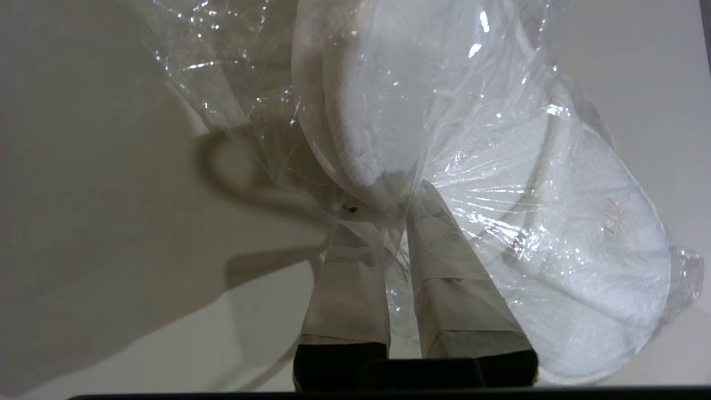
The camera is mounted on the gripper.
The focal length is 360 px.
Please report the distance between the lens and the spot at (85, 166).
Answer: About 27.8 centimetres.
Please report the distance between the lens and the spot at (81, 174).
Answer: About 27.8 centimetres.
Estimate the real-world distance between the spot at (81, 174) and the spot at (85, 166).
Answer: I'd say 0.6 centimetres.
